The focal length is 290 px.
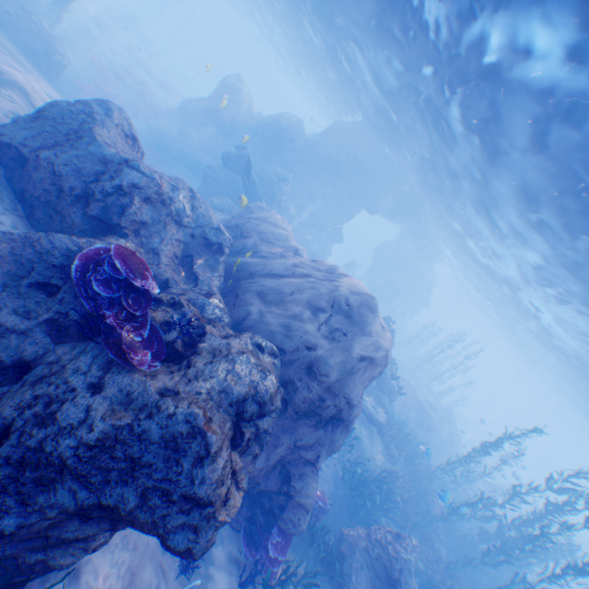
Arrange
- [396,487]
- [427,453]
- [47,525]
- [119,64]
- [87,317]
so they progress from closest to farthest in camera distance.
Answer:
[47,525] → [87,317] → [427,453] → [396,487] → [119,64]

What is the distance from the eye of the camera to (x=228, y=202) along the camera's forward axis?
58.7 feet

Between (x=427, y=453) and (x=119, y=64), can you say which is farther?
(x=119, y=64)

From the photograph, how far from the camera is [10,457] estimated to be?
3.03 metres

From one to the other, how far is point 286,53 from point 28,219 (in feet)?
130

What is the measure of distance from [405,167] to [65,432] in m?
28.2

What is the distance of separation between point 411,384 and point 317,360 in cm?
2049

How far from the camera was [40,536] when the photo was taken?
10.3ft

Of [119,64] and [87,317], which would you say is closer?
[87,317]

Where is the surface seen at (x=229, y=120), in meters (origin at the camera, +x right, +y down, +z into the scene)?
(-5.52, -14.84, 25.06)

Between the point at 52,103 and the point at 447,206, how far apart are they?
2393 centimetres

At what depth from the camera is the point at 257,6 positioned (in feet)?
102

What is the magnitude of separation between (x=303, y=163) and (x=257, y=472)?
25.9 m

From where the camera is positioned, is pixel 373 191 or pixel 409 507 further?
pixel 373 191

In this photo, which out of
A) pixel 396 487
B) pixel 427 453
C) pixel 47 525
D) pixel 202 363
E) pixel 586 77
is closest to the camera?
pixel 47 525

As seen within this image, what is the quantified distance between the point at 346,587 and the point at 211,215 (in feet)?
37.7

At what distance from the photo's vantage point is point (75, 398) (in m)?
3.53

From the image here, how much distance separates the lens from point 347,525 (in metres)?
10.9

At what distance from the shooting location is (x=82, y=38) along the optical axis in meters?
23.3

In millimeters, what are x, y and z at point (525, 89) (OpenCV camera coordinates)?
(6807, -6046, 8695)

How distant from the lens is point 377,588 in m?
8.47

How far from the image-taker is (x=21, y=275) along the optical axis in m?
4.20

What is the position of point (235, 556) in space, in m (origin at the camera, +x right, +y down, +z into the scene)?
(-1.44, 6.36, 7.15)
